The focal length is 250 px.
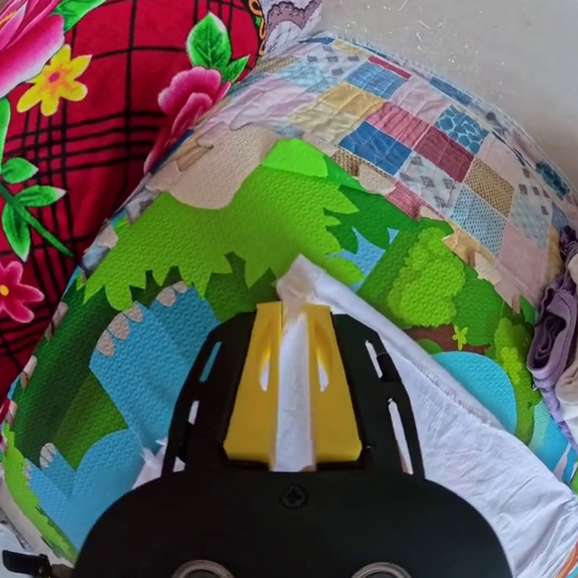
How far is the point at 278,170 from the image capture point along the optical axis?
0.300 metres

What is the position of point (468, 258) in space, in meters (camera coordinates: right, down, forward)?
(0.246, -0.046, 0.283)

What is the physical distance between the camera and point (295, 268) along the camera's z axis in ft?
0.875

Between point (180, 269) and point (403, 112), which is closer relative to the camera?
point (180, 269)

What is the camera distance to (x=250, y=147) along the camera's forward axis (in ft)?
1.017

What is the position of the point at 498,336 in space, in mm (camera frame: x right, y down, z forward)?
(284, 59, 255)

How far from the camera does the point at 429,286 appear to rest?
272 mm

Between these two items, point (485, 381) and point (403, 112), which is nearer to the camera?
point (485, 381)

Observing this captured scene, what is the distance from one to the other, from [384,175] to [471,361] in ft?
0.904

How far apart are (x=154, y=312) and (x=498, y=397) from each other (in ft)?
1.490

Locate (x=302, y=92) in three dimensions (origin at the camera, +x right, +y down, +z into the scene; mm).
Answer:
(21, -344, 355)

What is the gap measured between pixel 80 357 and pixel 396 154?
527mm

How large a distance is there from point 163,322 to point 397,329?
258 mm

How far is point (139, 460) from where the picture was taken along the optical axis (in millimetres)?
215

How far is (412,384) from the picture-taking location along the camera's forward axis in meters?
0.229

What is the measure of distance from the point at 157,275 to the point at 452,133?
0.539 meters

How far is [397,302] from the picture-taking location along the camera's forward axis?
0.266 meters

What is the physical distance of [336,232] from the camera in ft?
0.928

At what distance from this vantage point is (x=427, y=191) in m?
0.313

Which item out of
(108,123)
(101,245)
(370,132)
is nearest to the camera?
(108,123)

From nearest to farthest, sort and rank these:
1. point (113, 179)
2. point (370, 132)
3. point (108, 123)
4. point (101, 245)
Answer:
point (108, 123) → point (113, 179) → point (101, 245) → point (370, 132)

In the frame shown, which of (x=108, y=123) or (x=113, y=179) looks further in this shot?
(x=113, y=179)

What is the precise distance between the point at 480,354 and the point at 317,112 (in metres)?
0.431
